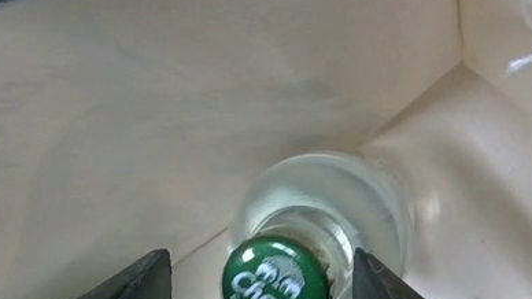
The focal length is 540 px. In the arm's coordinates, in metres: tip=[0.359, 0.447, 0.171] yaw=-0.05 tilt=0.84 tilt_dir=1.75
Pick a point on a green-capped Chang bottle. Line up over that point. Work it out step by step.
Green-capped Chang bottle: pixel (320, 206)
Spot straight below the gripper: (258, 262)
Gap right in the image ≈ 0.013 m
Gap up in the image ≈ 0.015 m
Image right, in the arm's axes = (cos(yaw), sin(yaw)) = (cos(-0.05), sin(-0.05)) = (0.999, -0.050)
Image up, in the arm's axes = (-sin(yaw), cos(yaw)) = (0.050, 0.999)
Move = gap right × image right + gap up × image up = 0.013 × (0.999, -0.050) + 0.015 × (0.050, 0.999) = (0.014, 0.014) m
New position = tip + move = (0.359, 0.447) + (0.014, 0.014) = (0.373, 0.461) m
Distance to move = √(0.014² + 0.014²) = 0.01980 m
Lined up before moving (within 0.02 m)? 0.01980 < 0.02, so yes
